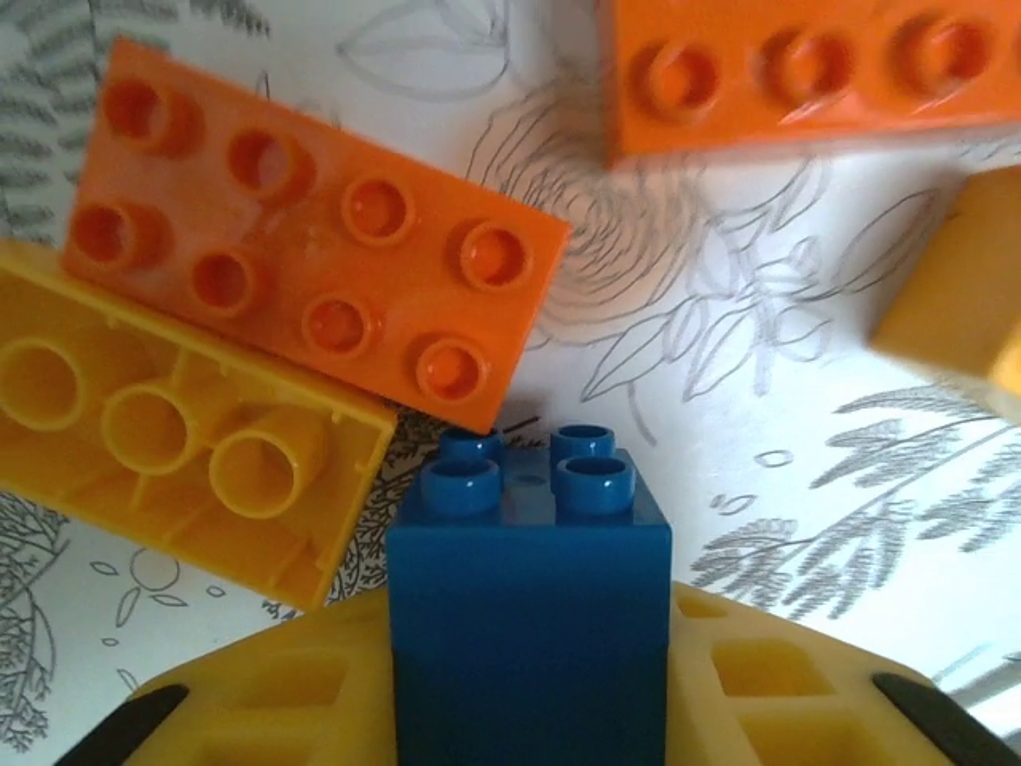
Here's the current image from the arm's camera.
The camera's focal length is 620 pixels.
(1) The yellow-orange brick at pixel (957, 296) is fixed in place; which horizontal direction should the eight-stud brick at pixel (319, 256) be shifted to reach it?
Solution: right
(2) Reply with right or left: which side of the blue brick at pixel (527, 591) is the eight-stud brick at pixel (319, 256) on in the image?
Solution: left
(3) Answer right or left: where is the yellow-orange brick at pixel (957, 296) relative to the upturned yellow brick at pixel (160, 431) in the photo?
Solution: right
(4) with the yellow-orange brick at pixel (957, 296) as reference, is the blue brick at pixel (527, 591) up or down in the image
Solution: down
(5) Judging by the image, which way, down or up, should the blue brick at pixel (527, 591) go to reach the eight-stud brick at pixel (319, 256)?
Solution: up
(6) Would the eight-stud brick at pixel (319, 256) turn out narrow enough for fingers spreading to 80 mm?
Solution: yes
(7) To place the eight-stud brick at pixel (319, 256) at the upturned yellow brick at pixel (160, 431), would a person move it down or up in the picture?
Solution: down
